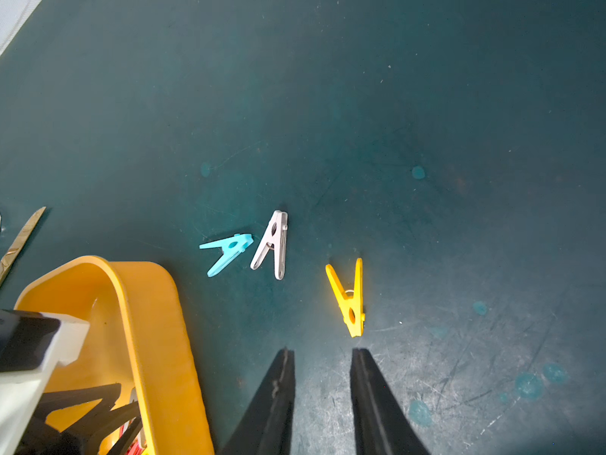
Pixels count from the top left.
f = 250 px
Q1. Considering the light blue clothespin at <227, 252> and the loose yellow clothespin at <349, 302>, which is closer to the gripper's fingertip position?
A: the light blue clothespin B: the loose yellow clothespin
A1. B

Q2. To widen the gripper's gap from the loose grey clothespin at <272, 245>, is a move to the left or to the right needed?
A: left B: right
A2. B

